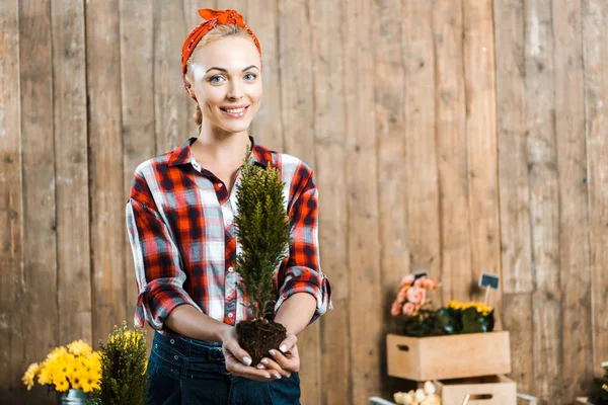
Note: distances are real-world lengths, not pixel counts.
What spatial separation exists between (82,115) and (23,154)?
0.31 m

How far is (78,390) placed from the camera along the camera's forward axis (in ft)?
9.77

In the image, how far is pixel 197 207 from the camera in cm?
143

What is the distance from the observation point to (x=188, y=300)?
4.46 ft

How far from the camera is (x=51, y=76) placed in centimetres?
356

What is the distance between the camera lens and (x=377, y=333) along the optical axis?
3816 mm

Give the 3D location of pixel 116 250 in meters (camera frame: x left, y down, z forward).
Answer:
(0.83, 0.21, 3.57)

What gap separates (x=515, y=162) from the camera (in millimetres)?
4035

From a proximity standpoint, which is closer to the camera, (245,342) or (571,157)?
(245,342)

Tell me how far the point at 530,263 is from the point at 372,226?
0.86 meters

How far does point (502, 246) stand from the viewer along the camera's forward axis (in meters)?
4.00

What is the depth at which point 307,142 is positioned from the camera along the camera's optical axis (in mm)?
3752

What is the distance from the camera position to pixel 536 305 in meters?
4.05

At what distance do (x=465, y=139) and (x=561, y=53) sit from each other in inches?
27.8

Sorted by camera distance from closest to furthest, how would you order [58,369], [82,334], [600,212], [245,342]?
[245,342] → [58,369] → [82,334] → [600,212]

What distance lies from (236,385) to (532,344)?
2955 mm

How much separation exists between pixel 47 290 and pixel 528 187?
2351 mm

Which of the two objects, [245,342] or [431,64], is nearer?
[245,342]

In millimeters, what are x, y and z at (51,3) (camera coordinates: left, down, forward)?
(1115, -878, 3566)

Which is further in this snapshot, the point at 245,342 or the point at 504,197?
the point at 504,197

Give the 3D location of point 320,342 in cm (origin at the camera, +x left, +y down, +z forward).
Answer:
(-8, 65, 375)

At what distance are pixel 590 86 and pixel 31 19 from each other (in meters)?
2.75

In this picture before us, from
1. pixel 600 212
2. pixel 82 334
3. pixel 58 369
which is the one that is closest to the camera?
pixel 58 369
